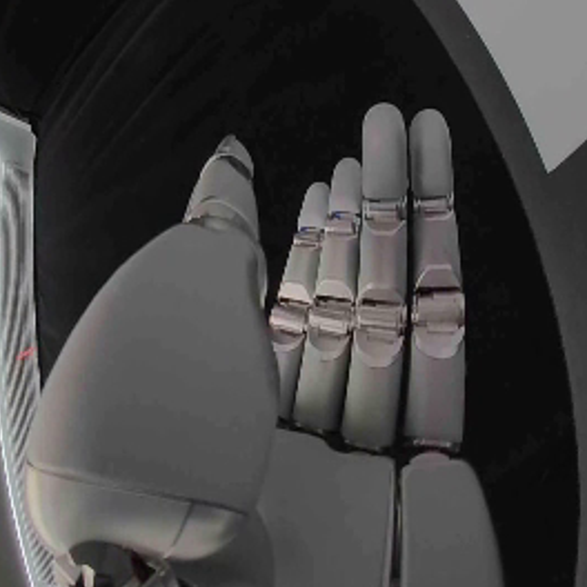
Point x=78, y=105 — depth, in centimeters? 95.1cm
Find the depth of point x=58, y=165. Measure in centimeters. 100.0cm
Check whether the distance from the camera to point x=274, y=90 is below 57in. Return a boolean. true
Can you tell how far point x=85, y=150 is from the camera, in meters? 0.907m
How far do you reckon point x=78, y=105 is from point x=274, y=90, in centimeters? 95.2cm
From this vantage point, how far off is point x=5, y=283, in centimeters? 96.8cm
